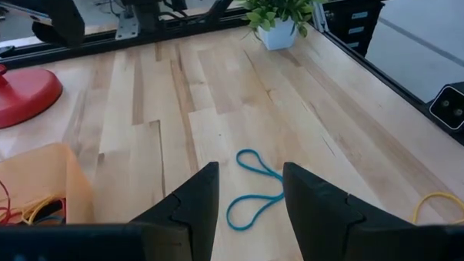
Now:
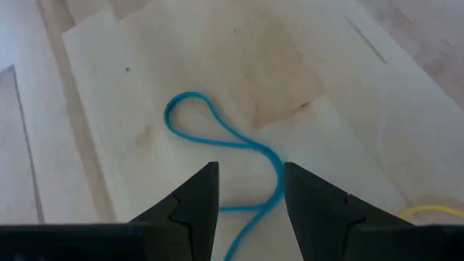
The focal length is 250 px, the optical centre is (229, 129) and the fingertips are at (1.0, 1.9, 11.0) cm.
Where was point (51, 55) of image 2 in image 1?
[181, 120]
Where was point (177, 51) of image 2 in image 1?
[245, 132]
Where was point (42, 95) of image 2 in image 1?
[173, 136]
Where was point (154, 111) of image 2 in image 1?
[230, 154]
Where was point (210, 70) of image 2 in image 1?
[260, 143]
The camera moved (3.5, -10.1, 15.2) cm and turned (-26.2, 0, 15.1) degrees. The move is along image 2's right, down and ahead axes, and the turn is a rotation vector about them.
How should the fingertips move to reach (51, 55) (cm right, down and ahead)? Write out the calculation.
Match in image 1: (181, 120)
Lens distortion: small
Corrected for the turn = (181, 120) rotated by (26.2, 0, -15.1) degrees = (158, 12)
Disparity in x = 158 − 51 = 107 px
Pixels from centre = 158 − 229 = -71 px
Depth = (focal length × move right − pixels from centre × move ahead) ÷ disparity = (250 × 3.5 − (-71) × 15.2) ÷ 107 = (875 − (-1079.2)) ÷ 107 = 1954.2 ÷ 107 = 18.3 cm
Right of the camera ≈ -13.2 cm
Down from the camera ≈ -5.5 cm
From the fingertips = (right, down, depth) − fingertips = (-13.2, -5.5, 18.3) − (1.0, 1.9, 11.0) = (-14.2, -7.4, 7.3) cm
If I closed now, would that point be between the fingertips? no
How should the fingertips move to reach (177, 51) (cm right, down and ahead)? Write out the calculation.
Match in image 1: (245, 132)
Lens distortion: small
Corrected for the turn = (245, 132) rotated by (26.2, 0, -15.1) degrees = (231, 6)
Disparity in x = 231 − 177 = 54 px
Pixels from centre = 231 − 229 = 2 px
Depth = (focal length × move right − pixels from centre × move ahead) ÷ disparity = (250 × 3.5 − 2 × 15.2) ÷ 54 = (875 − 30.4) ÷ 54 = 844.6 ÷ 54 = 15.6 cm
Right of the camera = (x − centre x) × depth ÷ focal length = (177 − 229) × 15.6 ÷ 250 = -3.2 cm
Down from the camera = (y − centre y) × depth ÷ focal length = (51 − 129) × 15.6 ÷ 250 = -4.9 cm
From the fingertips = (right, down, depth) − fingertips = (-3.2, -4.9, 15.6) − (1.0, 1.9, 11.0) = (-4.2, -6.8, 4.6) cm
If I closed now, would that point be between the fingertips? no
